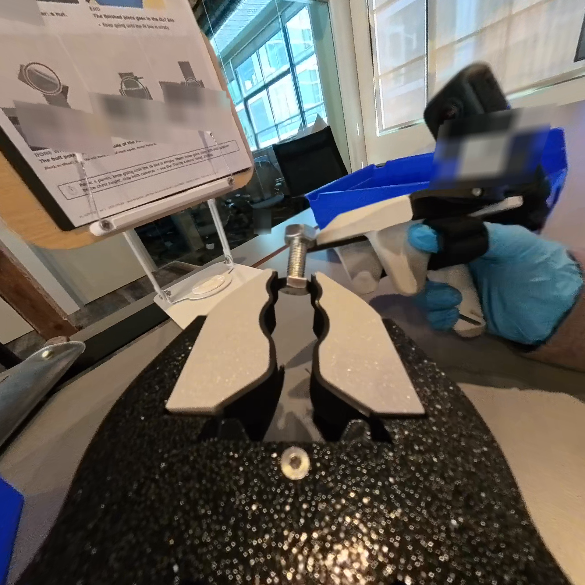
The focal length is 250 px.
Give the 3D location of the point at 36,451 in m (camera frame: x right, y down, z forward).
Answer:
(-0.241, 0.150, 0.231)

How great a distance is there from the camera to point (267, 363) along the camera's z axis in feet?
0.248

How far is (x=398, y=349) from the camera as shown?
0.266ft

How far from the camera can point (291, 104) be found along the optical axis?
15.116 feet

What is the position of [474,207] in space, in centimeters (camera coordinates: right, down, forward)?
(11.0, -5.2, 14.8)

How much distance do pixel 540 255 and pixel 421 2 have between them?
4575mm

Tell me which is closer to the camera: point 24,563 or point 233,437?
point 233,437

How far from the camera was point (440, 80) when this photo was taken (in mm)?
3095

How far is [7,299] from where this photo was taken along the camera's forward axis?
1.697m

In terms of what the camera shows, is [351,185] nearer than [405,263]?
No

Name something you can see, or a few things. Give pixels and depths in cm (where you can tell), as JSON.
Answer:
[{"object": "instruction board", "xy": [126, 111]}, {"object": "metal scoop", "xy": [31, 373], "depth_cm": 32.7}, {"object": "silver bolt", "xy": [297, 256], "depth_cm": 12.9}, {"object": "silver hex nut", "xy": [295, 284], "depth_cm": 12.3}, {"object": "blue bin", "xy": [364, 189]}]

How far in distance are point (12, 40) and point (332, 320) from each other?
1.409 feet

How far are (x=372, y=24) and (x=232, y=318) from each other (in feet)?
16.192

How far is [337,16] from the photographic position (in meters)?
3.192

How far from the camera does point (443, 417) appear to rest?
6.2 centimetres

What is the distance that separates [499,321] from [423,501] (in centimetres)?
18.5

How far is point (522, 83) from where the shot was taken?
267.9 centimetres

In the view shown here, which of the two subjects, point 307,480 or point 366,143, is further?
point 366,143
